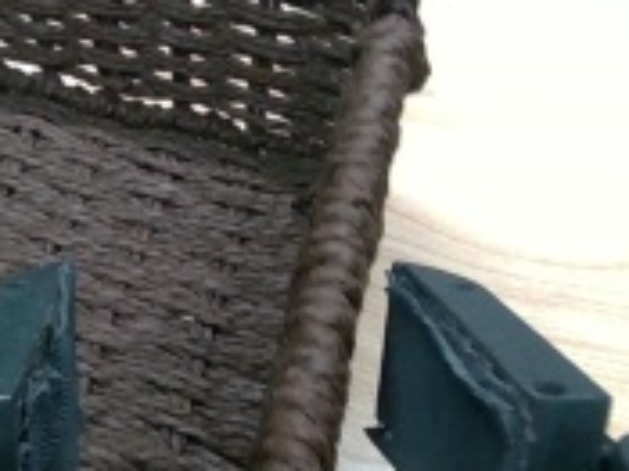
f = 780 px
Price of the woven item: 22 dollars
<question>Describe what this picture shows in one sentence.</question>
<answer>A close-up of a dark brown woven basket-like item on a pale wood-grain surface, with the two dark teal jaws of a gripper on either side of its rim.</answer>
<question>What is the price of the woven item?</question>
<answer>22 dollars</answer>
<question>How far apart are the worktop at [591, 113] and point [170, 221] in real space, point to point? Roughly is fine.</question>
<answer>Looks like 170 millimetres.</answer>
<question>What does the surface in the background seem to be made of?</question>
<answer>Light wood, or a wood-look material</answer>
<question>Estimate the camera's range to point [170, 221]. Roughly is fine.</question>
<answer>Point [170, 221] sits about 242 millimetres away.</answer>
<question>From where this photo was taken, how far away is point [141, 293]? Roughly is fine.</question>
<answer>Looks like 225 millimetres.</answer>
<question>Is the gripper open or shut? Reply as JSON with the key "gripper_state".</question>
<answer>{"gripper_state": "open"}</answer>
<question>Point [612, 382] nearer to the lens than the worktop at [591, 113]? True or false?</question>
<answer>true</answer>
